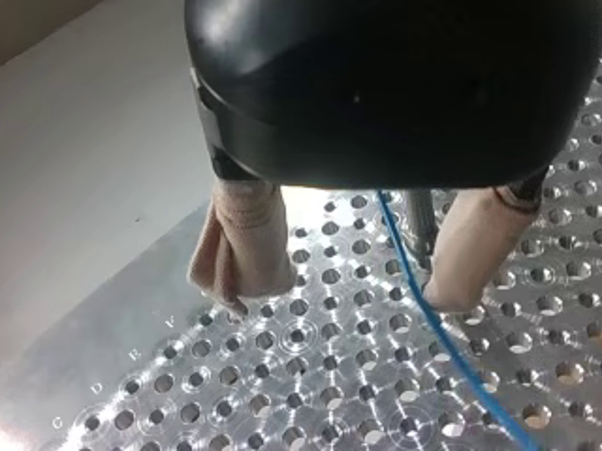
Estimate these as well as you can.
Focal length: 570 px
Input: What depth would a depth sensor at the camera report for the spot at pixel (130,115)?
Output: 1.687 m
Input: what is distance of the spot at pixel (123,175) to the camera
Output: 1.508 m
Input: The desk @ (586,309) vs the spot at pixel (27,179): is the first one farther from the camera?
Output: no
Input: If I'm looking through this camera, how far away is the spot at pixel (339,295)?
Output: 0.242 m
